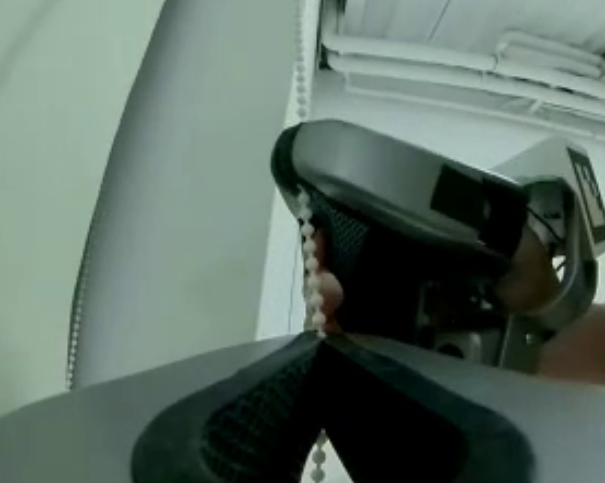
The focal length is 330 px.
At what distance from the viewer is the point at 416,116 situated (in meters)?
1.939

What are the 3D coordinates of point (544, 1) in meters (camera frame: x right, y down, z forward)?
(1.386, -1.302, 1.270)

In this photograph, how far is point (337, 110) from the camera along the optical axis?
192.9 centimetres

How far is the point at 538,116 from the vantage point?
1931mm

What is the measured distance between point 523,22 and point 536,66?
307 mm

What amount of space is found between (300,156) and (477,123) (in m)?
2.304

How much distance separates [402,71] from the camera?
5.375 feet

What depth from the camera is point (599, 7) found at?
118.2cm

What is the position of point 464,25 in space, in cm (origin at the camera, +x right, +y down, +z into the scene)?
(100.4, -130.1, 160.9)

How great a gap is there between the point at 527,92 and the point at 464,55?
0.559 metres

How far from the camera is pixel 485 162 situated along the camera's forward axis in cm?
190.9

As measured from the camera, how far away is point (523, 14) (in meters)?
1.410

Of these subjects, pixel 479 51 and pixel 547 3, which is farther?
pixel 479 51

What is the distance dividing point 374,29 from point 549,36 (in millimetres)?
1163

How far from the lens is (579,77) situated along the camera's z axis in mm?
1506

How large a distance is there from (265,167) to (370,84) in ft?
6.216

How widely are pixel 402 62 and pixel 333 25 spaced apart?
1.475 ft

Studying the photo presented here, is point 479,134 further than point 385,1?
Yes

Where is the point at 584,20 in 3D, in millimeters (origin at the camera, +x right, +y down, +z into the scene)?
(1727, -1260, 1311)

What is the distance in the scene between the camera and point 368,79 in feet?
6.084
